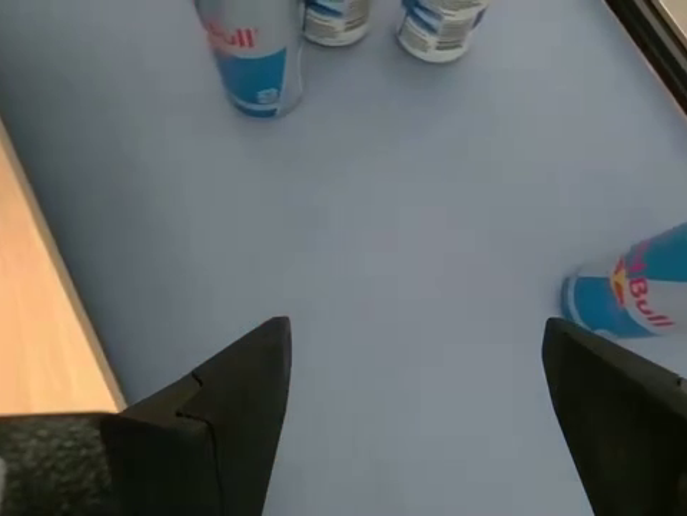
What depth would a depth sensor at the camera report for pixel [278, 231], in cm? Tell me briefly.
It's roughly 29.8 cm from the lens.

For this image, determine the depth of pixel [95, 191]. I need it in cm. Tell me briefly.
Close to 30.0 cm.

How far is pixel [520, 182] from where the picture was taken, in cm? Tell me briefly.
It's about 31.0 cm away.

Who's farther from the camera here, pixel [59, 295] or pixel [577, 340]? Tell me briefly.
pixel [59, 295]

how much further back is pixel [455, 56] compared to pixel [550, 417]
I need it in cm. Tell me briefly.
by 4.3 cm

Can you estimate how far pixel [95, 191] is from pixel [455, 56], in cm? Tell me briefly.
Around 25.4 cm, point to point.

